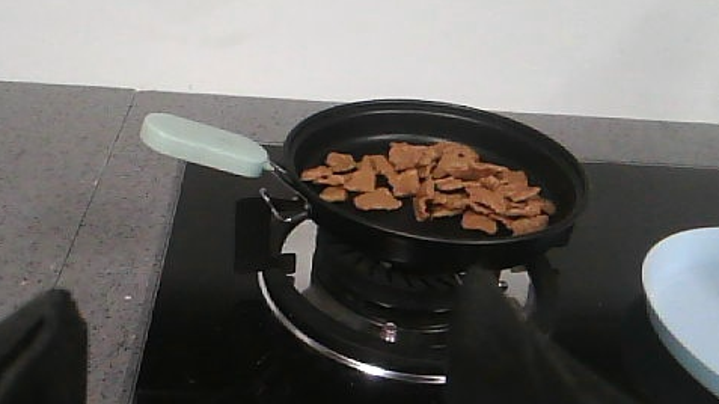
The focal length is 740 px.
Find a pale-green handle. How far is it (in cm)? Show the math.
Position in the image: (204, 145)
Endpoints: (141, 127), (269, 163)
Apparent span = √((269 - 141)² + (163 - 127)²) = 133 px
Real span ≈ 6.5 cm
Distance from the camera = focal length · real span / apparent span = 740 · 6.5 / 133 = 36.2 cm
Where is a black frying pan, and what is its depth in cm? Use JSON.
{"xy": [359, 130], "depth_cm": 47.0}
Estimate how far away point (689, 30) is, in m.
0.658
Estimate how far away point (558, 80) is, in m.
0.682
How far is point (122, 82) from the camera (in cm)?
68.0
